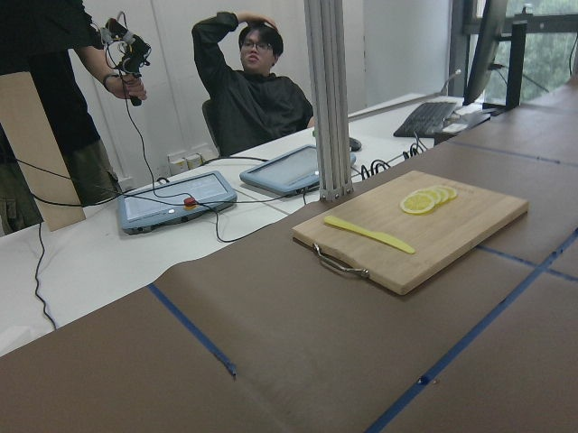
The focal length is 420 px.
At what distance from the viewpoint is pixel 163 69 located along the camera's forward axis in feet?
8.127

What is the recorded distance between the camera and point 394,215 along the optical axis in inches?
28.15

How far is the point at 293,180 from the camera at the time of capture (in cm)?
114.5

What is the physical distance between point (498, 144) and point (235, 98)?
44.55 inches

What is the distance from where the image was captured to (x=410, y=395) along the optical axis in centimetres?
42.3

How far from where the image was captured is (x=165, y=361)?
1.655 feet

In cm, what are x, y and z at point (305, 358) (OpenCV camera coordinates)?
(1.9, 16.1, 48.2)

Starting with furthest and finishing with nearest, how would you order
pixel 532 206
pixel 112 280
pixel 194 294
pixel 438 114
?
1. pixel 438 114
2. pixel 112 280
3. pixel 532 206
4. pixel 194 294

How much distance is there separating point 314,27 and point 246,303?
448 mm

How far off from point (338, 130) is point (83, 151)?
1.071 m

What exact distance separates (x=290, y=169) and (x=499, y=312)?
0.808m

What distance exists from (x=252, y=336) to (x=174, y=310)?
5.18 inches

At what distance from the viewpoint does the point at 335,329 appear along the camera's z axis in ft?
1.696

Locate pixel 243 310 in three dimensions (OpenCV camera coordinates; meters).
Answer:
(-0.063, 0.125, 0.570)

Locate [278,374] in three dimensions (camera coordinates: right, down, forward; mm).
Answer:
(-12, 174, 466)

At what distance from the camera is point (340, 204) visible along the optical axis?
795 millimetres

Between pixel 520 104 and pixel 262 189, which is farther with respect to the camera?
pixel 520 104

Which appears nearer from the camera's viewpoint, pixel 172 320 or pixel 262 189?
pixel 172 320

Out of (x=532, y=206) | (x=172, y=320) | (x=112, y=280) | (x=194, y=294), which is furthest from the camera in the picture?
(x=112, y=280)

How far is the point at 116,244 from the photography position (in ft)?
3.292

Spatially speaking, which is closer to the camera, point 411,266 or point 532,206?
point 411,266

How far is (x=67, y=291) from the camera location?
33.41 inches

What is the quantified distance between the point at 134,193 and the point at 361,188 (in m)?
0.687
